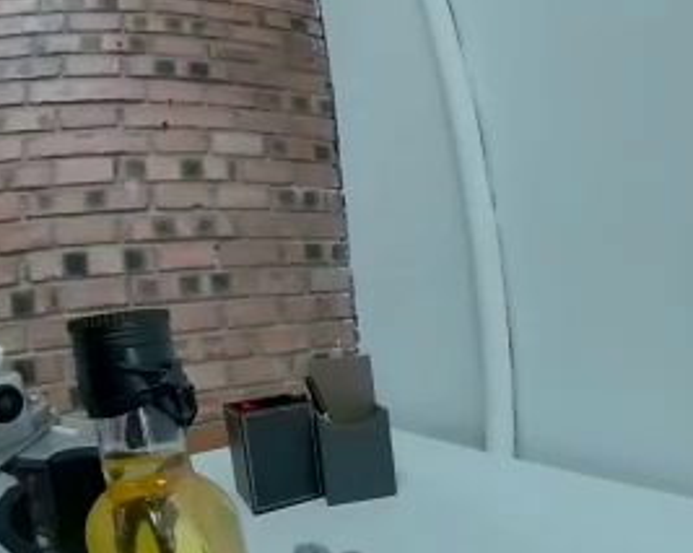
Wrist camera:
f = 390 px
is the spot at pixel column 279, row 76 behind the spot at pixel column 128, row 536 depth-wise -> Yes.
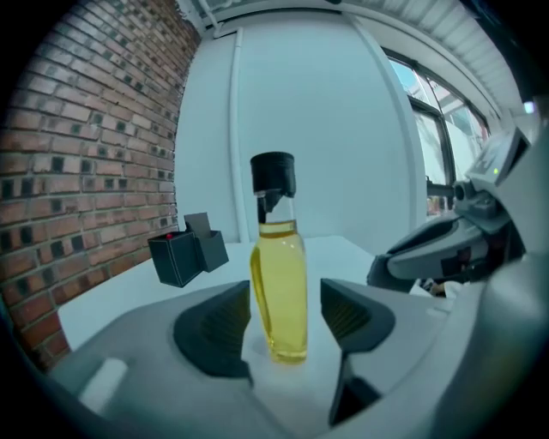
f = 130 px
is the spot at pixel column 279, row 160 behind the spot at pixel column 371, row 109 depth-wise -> No.
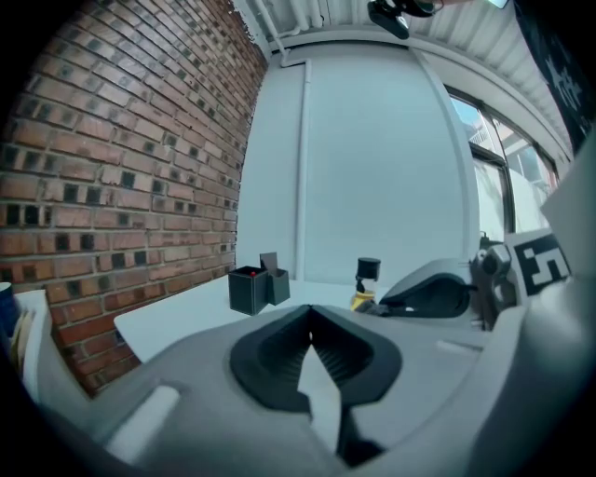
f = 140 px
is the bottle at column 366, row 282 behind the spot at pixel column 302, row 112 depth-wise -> No.
